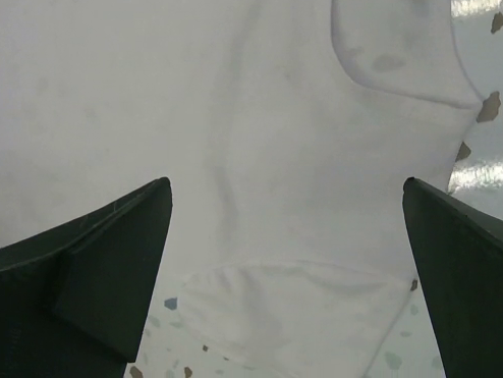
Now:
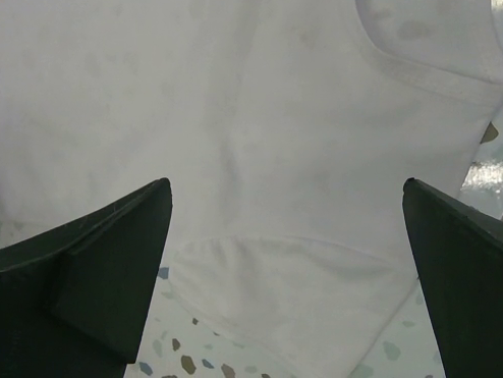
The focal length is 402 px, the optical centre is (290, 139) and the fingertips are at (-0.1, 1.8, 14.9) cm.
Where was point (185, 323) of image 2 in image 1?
[196, 351]
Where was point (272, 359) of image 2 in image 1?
[280, 376]
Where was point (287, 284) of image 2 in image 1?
[289, 306]
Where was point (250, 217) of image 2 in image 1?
[250, 245]
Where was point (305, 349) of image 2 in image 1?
[311, 366]
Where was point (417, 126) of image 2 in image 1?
[397, 150]
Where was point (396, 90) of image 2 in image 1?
[375, 118]
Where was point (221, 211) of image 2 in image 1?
[222, 241]
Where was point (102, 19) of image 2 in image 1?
[97, 69]
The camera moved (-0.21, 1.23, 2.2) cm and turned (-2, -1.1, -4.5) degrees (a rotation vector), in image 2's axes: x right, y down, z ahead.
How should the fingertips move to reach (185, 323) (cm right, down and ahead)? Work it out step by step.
Same point in image 1: (196, 351)
Lens distortion: small
With the camera's turn undone = (196, 351) rotated by (2, 1.1, 4.5) degrees = (190, 325)
Disparity in x = 190 - 185 = 5 px, too small to triangulate
Estimated depth ≈ 34.9 cm
Right of the camera ≈ -9.2 cm
Down from the camera ≈ 16.1 cm
From the fingertips = (right, down, depth) - fingertips = (-9.2, 16.1, 34.9) - (-0.1, 1.8, 14.9) = (-9.1, 14.3, 20.0) cm
Between the fingers? no
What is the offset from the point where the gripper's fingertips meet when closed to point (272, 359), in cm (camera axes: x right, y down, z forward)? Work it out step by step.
Same point in image 1: (280, 376)
Lens distortion: small
With the camera's turn undone = (280, 376) rotated by (2, 1.1, 4.5) degrees = (270, 356)
Disparity in y = 356 - 359 = -3 px, too small to triangulate
Estimated depth ≈ 32.6 cm
Right of the camera ≈ -1.5 cm
Down from the camera ≈ 18.0 cm
From the fingertips = (right, down, depth) - fingertips = (-1.5, 18.0, 32.6) - (-0.1, 1.8, 14.9) = (-1.4, 16.2, 17.7) cm
Between the fingers? no
